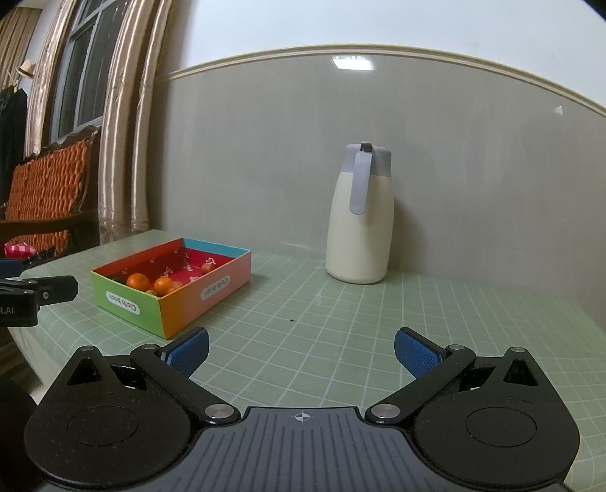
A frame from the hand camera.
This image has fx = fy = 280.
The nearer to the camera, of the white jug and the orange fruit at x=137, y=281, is the orange fruit.
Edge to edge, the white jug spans 12.0 centimetres.
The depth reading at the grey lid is 48.0 centimetres.
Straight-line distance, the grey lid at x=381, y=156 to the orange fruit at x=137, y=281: 46.7 centimetres.
